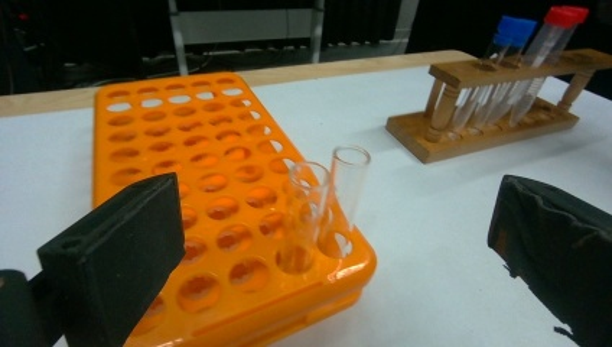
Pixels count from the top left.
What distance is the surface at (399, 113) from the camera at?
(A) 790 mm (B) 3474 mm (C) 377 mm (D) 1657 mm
(C) 377 mm
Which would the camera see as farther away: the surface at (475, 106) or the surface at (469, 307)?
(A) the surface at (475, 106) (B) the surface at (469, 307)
(A) the surface at (475, 106)
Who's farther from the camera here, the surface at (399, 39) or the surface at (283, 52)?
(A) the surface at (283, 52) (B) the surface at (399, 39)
(B) the surface at (399, 39)
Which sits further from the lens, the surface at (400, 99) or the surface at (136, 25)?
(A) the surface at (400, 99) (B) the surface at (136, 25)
(B) the surface at (136, 25)
